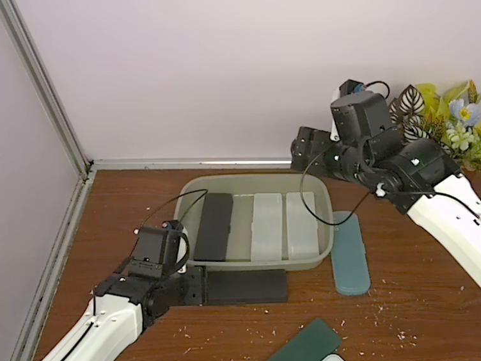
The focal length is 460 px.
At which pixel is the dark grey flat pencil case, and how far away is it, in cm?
(265, 285), 99.0 cm
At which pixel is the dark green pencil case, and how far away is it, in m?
(307, 351), 0.898 m
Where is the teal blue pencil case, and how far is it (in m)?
(349, 253), 1.044 m
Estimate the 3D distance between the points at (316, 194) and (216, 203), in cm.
24.6
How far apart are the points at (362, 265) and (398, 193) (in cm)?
51.5
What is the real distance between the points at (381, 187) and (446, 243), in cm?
9.6
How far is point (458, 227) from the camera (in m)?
0.505
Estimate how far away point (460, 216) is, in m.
0.508
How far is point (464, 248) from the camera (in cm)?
50.9
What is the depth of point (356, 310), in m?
0.970
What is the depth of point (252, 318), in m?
0.958
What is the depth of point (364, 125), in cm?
55.8
